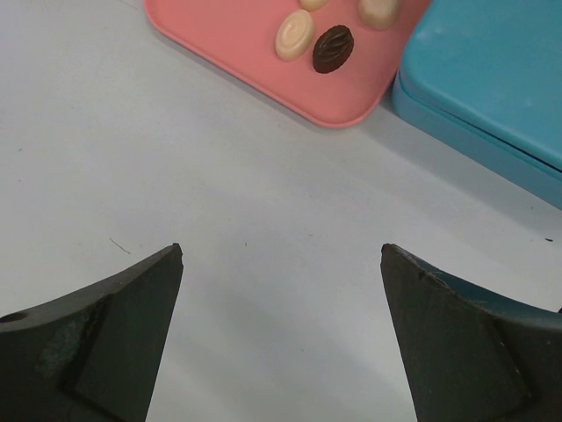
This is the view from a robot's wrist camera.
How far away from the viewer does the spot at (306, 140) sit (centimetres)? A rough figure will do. 28 cm
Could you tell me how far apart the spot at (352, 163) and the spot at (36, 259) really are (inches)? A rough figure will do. 13 in
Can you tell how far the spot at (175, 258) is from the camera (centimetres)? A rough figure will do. 14 cm
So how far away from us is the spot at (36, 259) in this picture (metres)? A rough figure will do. 0.34 m
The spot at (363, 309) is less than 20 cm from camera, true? no
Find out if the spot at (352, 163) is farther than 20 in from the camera no
